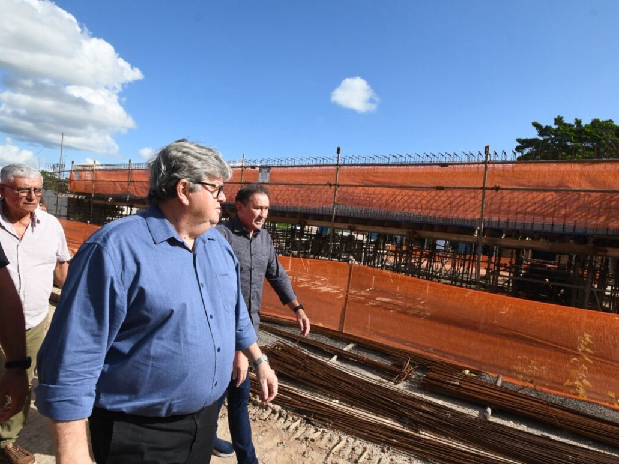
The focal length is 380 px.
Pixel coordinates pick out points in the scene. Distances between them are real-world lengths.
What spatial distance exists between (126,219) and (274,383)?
1.15 meters

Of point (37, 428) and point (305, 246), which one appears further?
point (305, 246)

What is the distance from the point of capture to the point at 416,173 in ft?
32.3

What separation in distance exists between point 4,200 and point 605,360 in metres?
6.21

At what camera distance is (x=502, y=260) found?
73.4ft

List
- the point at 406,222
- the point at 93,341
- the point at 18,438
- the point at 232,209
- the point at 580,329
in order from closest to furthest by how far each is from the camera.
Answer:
the point at 93,341 < the point at 18,438 < the point at 580,329 < the point at 406,222 < the point at 232,209

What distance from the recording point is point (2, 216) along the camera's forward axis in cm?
270

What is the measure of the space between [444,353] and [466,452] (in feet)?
7.82

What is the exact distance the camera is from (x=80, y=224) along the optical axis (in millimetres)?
11862

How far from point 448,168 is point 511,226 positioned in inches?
78.2

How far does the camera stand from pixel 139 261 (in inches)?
52.7

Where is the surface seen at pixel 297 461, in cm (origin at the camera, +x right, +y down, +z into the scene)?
(-10, 186, 311)

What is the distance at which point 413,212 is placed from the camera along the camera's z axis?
1006 cm

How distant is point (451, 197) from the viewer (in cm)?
927

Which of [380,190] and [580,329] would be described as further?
[380,190]

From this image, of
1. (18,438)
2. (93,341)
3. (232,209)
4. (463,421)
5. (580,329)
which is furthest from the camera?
(232,209)

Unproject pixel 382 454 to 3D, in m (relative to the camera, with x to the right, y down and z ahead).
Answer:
(0.63, 1.90, 3.26)

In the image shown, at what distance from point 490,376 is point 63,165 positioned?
27413mm

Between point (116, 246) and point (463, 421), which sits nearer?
point (116, 246)

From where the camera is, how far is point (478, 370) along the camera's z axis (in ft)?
17.2

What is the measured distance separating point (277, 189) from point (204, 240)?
462 inches

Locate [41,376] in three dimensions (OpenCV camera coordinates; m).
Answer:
(-0.84, 0.45, 1.22)

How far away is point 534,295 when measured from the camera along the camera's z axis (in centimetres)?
1225
